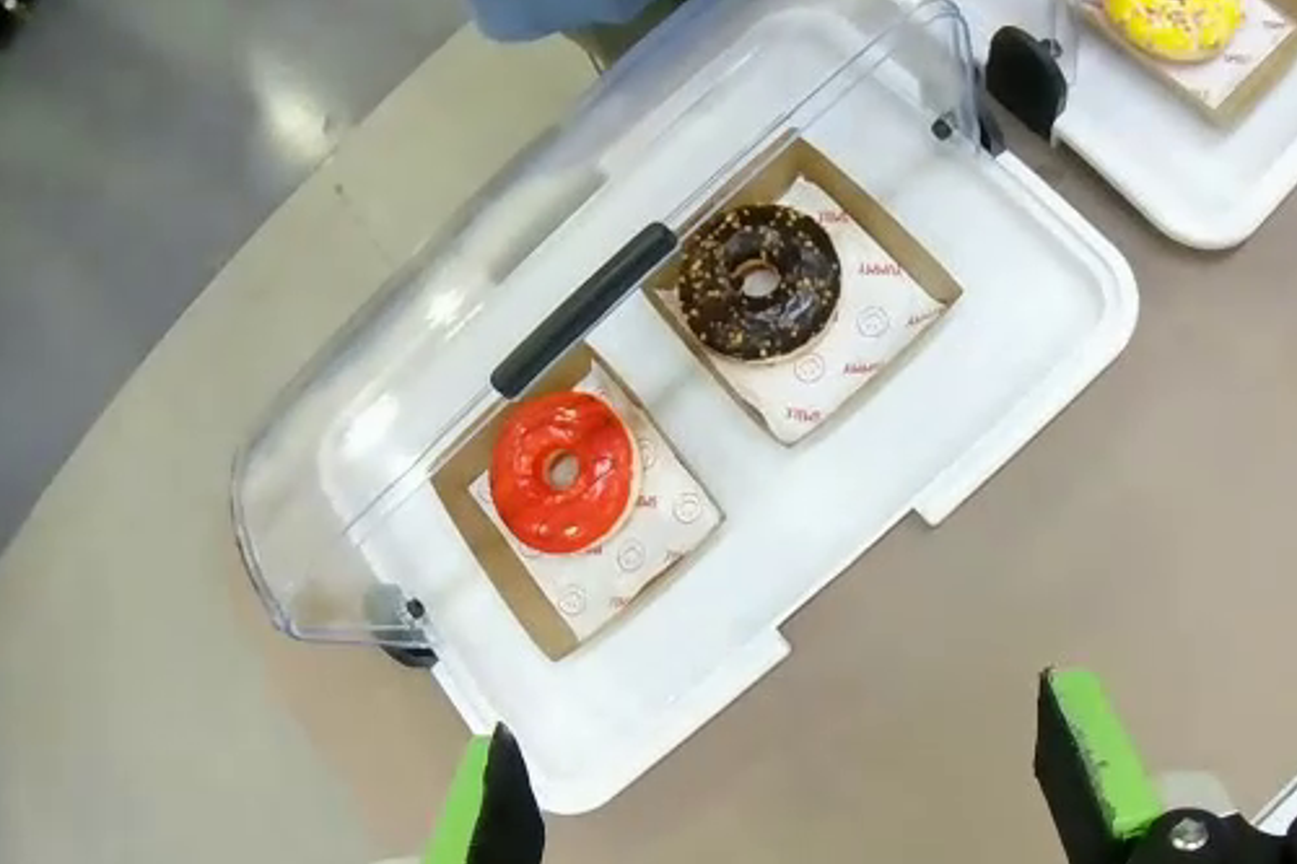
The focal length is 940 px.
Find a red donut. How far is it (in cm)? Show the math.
Pixel: (566, 455)
Endpoints: (564, 393), (564, 553)
Span in the image = 553 - 393 = 160 px
True span ≈ 9.3 cm
Distance from the camera = focal length * true span / span in the image = 940 * 9.3 / 160 = 54.6 cm
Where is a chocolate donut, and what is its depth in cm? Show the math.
Pixel: (761, 268)
Endpoints: (678, 284), (839, 284)
Span in the image = 839 - 678 = 161 px
True span ≈ 9.1 cm
Distance from the camera = focal length * true span / span in the image = 940 * 9.1 / 161 = 53.1 cm
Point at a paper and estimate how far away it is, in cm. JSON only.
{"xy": [587, 585], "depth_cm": 54.5}
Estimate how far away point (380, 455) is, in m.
0.399
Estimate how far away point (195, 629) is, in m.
1.697
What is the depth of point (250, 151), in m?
1.892
